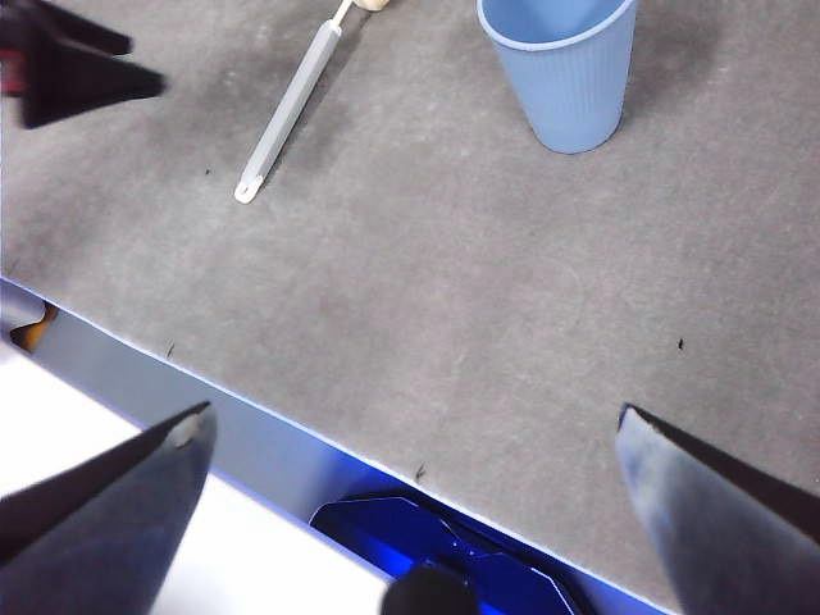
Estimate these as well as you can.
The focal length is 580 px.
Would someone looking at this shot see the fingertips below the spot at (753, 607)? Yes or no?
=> No.
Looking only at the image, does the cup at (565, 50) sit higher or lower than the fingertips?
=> Higher.
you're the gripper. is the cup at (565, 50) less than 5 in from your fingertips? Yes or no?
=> No.
